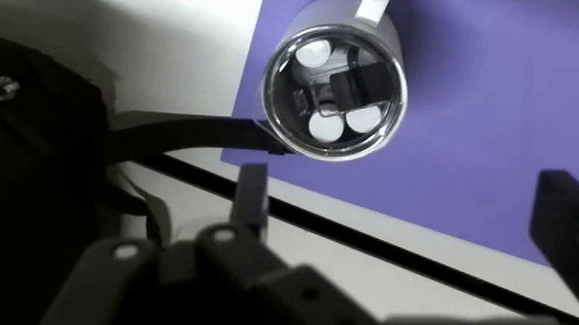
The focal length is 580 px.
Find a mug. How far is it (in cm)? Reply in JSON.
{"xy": [334, 77], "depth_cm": 33.5}
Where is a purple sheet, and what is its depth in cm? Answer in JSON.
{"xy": [576, 18], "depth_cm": 39.8}
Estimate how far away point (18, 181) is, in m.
0.351
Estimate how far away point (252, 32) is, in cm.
43.4
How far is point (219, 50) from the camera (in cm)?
44.3
